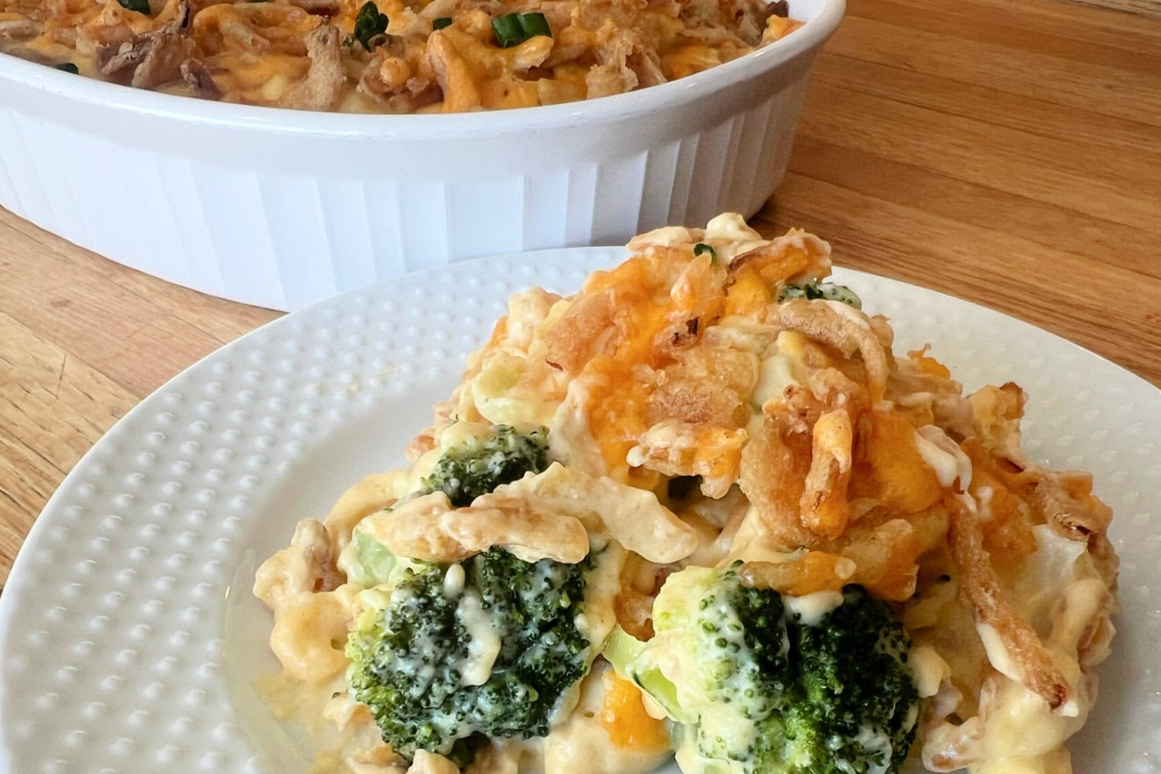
What's the z-distance of the golden fried onion strip located at (1000, 607) from the camera? Use mm. 280 millimetres
Width across the golden fried onion strip located at (1000, 607), please. Use mm. 6 millimetres
Please tell me how long the golden fried onion strip located at (1000, 607) is. Use mm. 43 millimetres
From the broccoli floret located at (488, 463), how far is the golden fried onion strip located at (1000, 607)? Use mm. 99 millimetres
